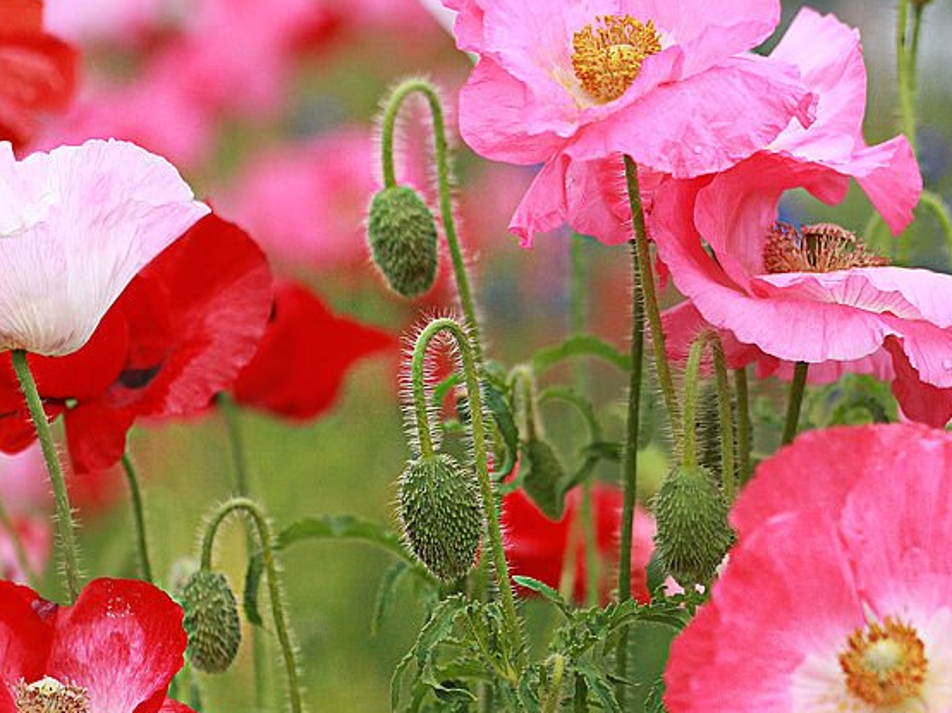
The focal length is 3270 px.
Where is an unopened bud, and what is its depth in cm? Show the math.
Position in the image: (442, 516)
Edge pixels: (428, 456), (456, 581)
Size in pixels = sqrt((456 - 428)^2 + (581 - 456)^2) = 128 px
Physical size: about 2.3 cm
Depth = focal length * physical size / size in pixels = 3270 * 2.3 / 128 = 58.8 cm
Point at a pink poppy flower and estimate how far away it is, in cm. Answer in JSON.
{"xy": [899, 629], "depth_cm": 52.6}
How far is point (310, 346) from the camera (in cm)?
74.8
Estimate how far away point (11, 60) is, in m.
0.716
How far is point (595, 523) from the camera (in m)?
0.722
